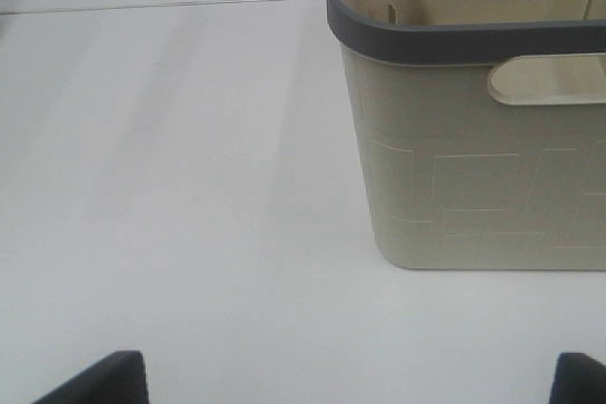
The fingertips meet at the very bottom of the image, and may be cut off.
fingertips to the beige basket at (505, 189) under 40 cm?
yes

